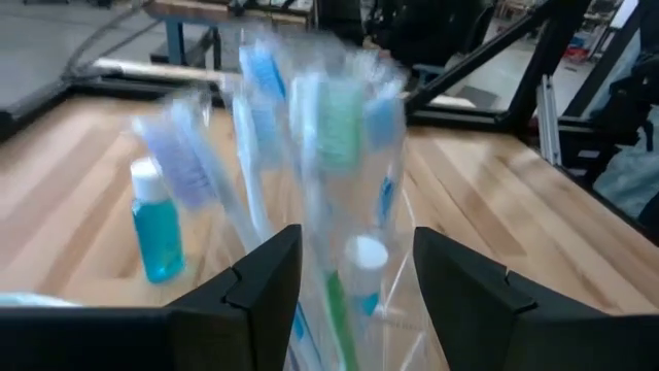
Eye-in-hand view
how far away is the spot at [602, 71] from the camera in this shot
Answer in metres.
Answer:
The spot at [602, 71] lies at roughly 2.238m from the camera.
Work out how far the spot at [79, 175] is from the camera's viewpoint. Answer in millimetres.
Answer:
The spot at [79, 175] is at a depth of 332mm.
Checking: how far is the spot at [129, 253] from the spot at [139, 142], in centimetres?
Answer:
Measured in 3D, the distance from the spot at [129, 253] to the spot at [139, 142] is 18.9cm.
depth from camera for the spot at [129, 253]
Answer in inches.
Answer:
The estimated depth of the spot at [129, 253] from the camera is 10.3in.
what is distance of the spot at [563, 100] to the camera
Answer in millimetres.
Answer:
In camera coordinates, the spot at [563, 100] has a depth of 3577mm.
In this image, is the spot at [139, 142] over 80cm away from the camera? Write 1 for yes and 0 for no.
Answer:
0
